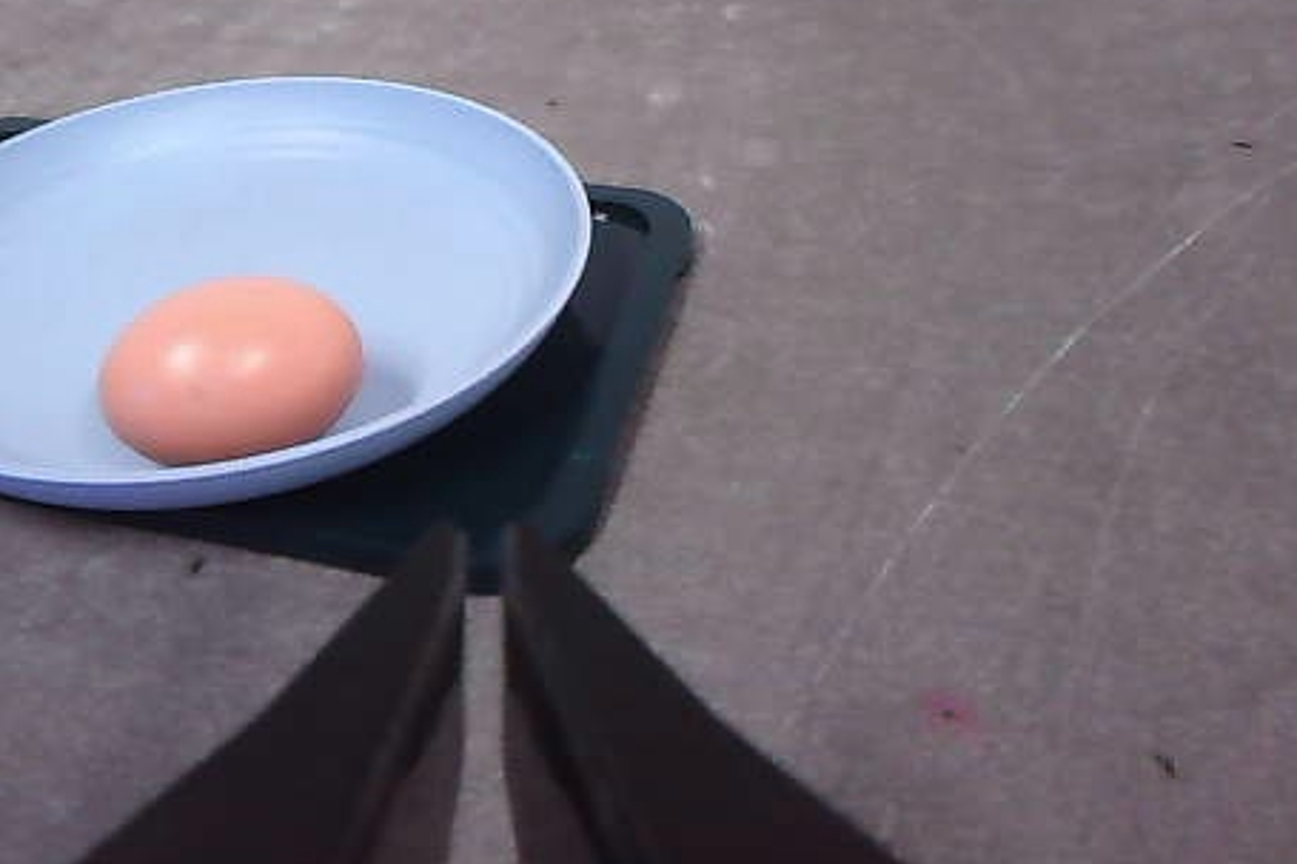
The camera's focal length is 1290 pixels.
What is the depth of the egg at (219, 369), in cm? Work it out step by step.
Physical size ≈ 5.9 cm
Edge pixels: (102, 393), (359, 342)
Apparent size = √((359 - 102)² + (393 - 342)²) = 262 px
Distance = focal length · physical size / apparent size = 1290 · 5.9 / 262 = 29.0 cm
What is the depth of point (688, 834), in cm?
7.2
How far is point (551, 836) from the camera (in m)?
0.088
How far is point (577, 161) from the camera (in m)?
0.443
